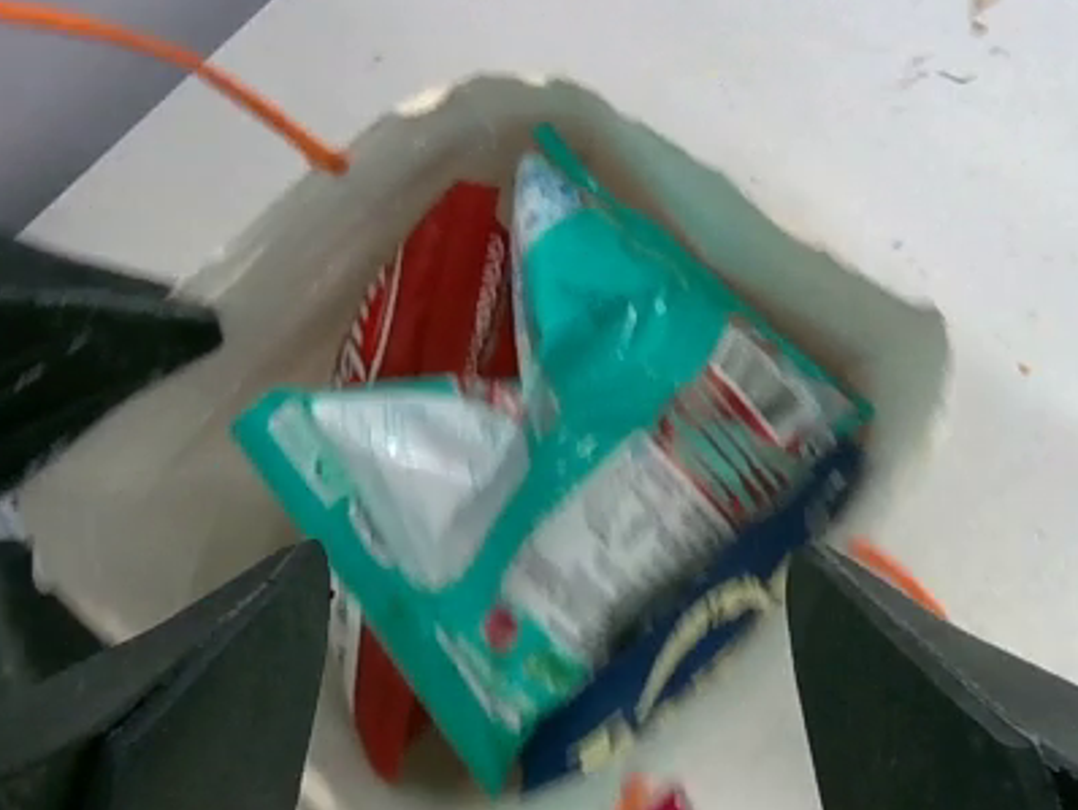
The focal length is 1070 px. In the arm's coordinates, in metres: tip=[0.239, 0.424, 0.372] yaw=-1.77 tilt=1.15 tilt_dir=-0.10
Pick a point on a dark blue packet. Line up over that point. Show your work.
Dark blue packet: pixel (686, 635)
Where the gripper would land: (679, 648)
Error right in the image ≈ 0.002 m
Error up in the image ≈ 0.004 m
Image right, in the arm's axes = (cos(yaw), sin(yaw)) = (cos(-1.77), sin(-1.77)) = (-0.198, -0.980)
Image up, in the arm's axes = (-sin(yaw), cos(yaw)) = (0.980, -0.198)
Move = error right · image right + error up · image up = 0.002 · (-0.198, -0.980) + 0.004 · (0.980, -0.198) = (0.004, -0.003) m
New position = tip + move = (0.239, 0.424) + (0.004, -0.003) = (0.243, 0.421) m
Length of the move = √(0.004² + (-0.003)²) = 0.005 m
Lined up before the move (within 0.02 m)? 0.005 < 0.02, so yes
